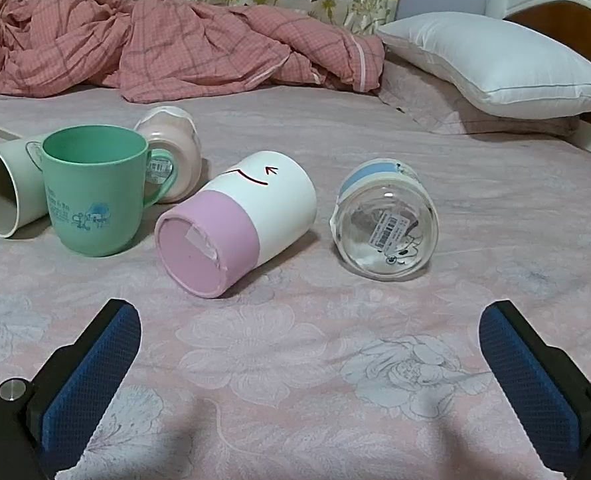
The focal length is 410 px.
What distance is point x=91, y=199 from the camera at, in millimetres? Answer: 263 mm or so.
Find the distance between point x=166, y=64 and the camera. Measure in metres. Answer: 0.855 m.
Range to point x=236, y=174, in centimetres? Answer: Point x=236, y=174 sits about 27.3 cm away.
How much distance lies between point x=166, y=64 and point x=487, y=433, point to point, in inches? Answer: Roughly 37.0 in in a straight line.
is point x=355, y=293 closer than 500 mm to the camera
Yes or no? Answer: yes
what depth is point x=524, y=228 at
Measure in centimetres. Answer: It's roughly 38.8 cm from the lens.
